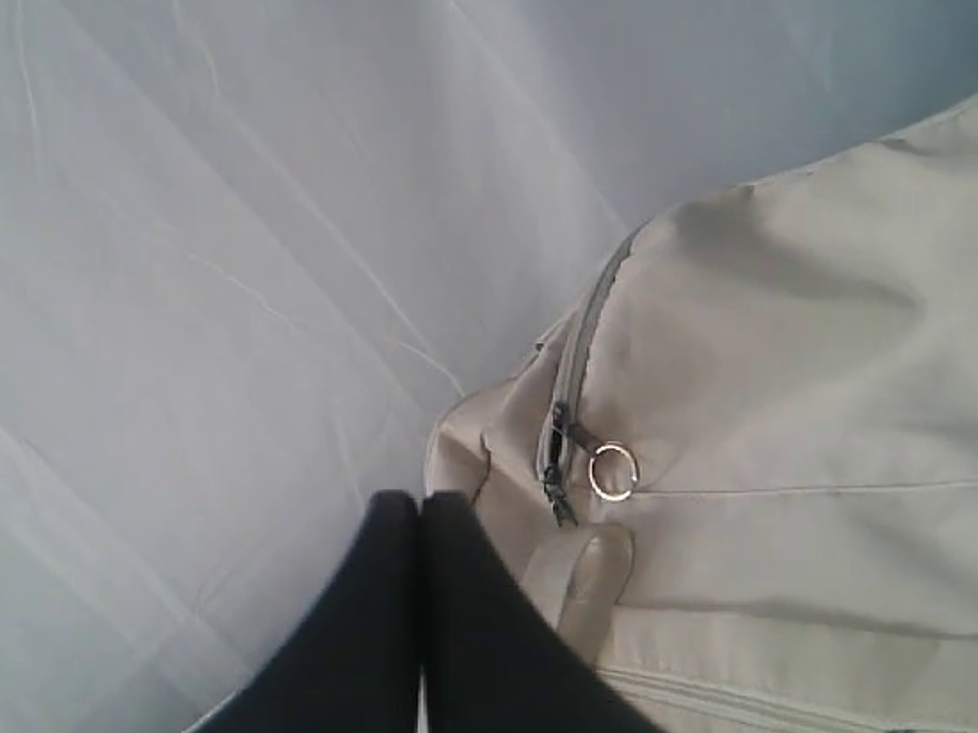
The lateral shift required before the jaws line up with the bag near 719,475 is 0.15 m to the right.
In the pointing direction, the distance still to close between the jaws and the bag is 0.28 m.
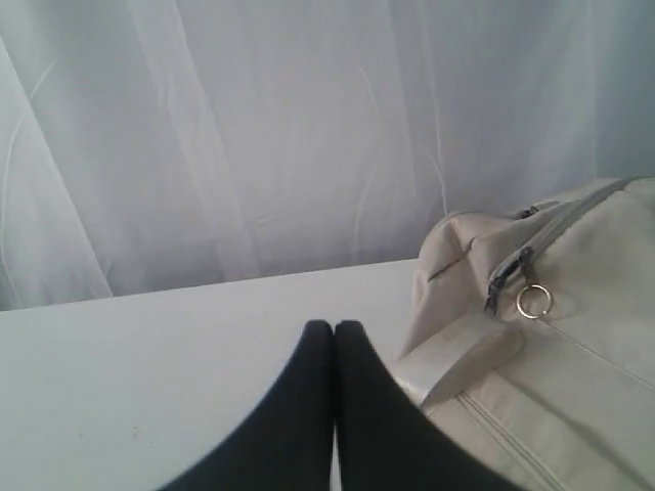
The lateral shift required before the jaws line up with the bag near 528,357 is 0.16 m to the right.
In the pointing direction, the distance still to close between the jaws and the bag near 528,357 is 0.24 m.
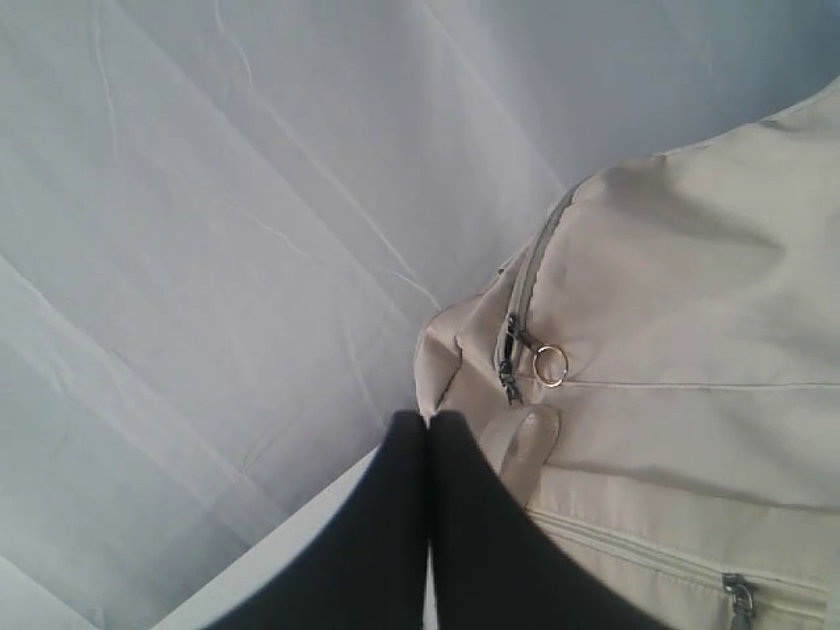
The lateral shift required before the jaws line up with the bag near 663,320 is 0.16 m to the right.
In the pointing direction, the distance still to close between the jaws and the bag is 0.30 m.
